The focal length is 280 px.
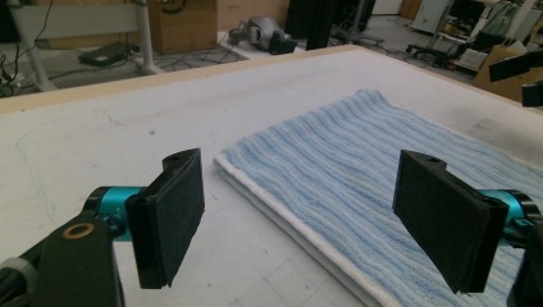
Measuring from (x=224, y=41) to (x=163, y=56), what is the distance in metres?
0.621

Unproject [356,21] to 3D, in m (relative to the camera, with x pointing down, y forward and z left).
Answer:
(-1.509, 3.162, -0.989)

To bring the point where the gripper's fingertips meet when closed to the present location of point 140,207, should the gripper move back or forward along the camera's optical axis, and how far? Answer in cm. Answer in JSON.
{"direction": "back", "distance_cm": 4.7}

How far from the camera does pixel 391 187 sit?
9.30 inches

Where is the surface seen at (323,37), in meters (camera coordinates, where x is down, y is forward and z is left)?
(-0.581, 1.396, -0.267)

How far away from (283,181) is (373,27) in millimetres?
4163

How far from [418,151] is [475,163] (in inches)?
2.43

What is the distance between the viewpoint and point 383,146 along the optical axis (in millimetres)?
295

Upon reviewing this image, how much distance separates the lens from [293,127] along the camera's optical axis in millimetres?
284

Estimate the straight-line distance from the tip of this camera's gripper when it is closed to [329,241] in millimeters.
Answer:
94

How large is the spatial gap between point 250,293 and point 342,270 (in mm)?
58

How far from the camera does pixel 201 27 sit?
2.163m

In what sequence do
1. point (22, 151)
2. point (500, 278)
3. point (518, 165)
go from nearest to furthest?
point (500, 278), point (22, 151), point (518, 165)

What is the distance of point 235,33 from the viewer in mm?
2367

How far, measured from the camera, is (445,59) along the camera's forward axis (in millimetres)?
3021

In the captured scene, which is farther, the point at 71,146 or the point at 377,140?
the point at 377,140

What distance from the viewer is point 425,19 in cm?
356.4

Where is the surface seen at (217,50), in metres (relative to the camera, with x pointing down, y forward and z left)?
(-0.848, 2.298, 0.442)

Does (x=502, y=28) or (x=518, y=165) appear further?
(x=502, y=28)

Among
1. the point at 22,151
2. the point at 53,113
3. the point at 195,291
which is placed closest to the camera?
the point at 195,291

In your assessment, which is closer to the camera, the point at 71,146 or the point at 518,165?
the point at 71,146

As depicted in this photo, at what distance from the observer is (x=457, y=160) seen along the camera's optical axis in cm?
29.4

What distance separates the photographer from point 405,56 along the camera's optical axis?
9.970 ft

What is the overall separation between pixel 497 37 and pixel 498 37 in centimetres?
1.1

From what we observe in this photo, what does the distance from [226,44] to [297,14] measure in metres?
0.756

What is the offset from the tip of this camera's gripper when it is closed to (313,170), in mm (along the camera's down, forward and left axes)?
(9, 131, -27)

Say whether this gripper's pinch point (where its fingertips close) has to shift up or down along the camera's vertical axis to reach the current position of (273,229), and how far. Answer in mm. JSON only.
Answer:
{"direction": "down", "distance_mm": 45}
